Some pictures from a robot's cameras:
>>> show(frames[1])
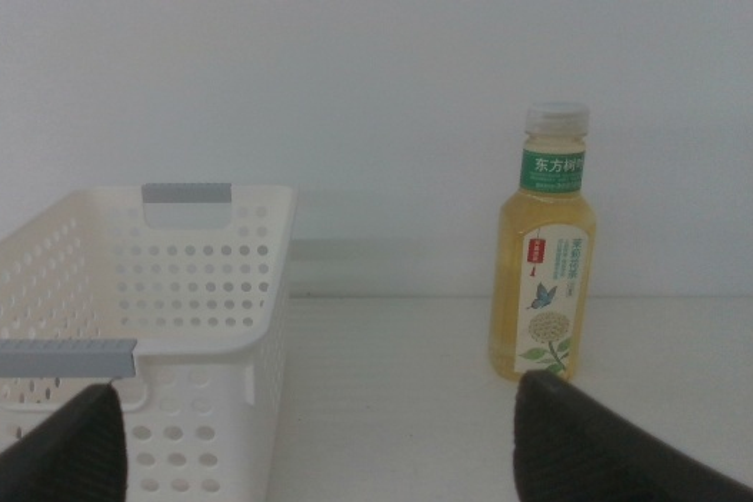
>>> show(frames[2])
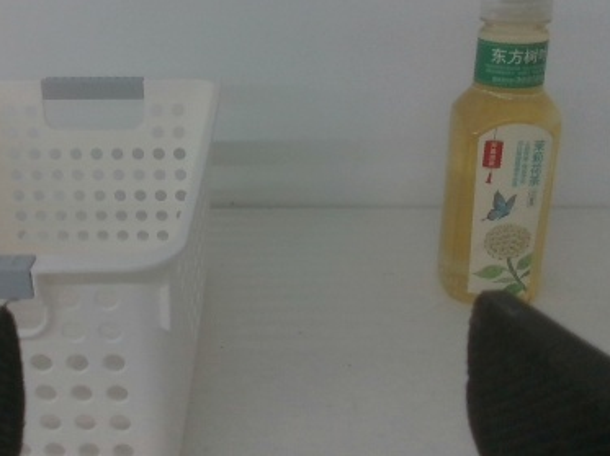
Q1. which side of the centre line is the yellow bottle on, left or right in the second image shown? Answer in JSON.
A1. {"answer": "right"}

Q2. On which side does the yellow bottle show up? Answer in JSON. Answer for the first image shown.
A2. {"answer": "right"}

